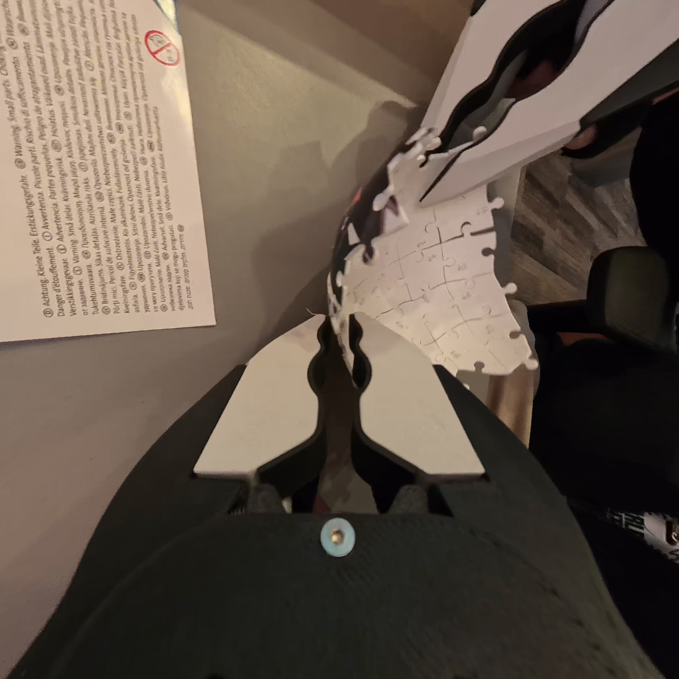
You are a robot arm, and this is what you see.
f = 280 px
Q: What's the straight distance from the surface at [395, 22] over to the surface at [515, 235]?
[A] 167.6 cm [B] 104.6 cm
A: [A]
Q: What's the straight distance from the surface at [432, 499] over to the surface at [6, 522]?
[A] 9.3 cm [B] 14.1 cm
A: [B]
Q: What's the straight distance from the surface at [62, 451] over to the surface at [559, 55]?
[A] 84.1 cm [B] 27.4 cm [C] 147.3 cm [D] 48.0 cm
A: [B]
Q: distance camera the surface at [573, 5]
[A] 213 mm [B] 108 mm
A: [B]
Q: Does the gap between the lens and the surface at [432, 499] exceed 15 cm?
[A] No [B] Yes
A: [A]
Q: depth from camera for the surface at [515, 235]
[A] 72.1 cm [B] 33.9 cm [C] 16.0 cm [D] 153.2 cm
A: [D]
